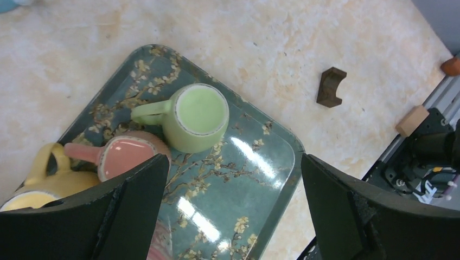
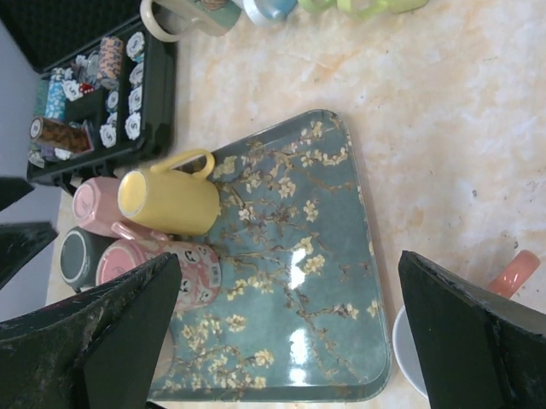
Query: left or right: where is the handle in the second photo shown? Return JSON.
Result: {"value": "left"}
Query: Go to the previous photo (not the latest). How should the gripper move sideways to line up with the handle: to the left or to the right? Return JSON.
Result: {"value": "left"}
